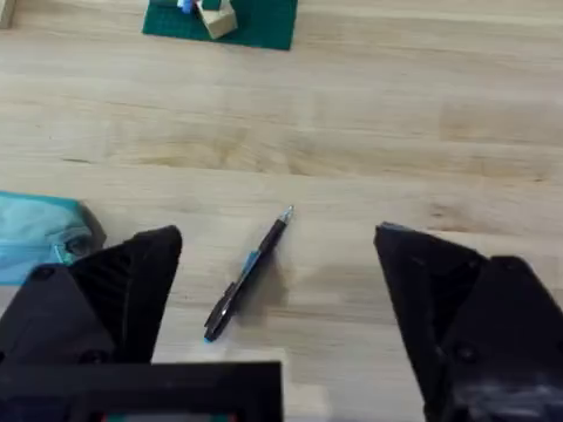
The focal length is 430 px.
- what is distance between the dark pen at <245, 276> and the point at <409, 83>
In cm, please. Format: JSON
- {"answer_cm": 25.4}
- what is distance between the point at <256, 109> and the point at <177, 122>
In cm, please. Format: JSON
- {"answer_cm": 8.1}
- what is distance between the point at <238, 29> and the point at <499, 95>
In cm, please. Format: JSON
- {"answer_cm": 27.6}
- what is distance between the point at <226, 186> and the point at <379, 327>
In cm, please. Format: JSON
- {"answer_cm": 19.4}
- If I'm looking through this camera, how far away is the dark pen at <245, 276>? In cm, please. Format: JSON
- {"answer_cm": 39.4}
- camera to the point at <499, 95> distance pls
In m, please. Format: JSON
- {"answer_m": 0.433}
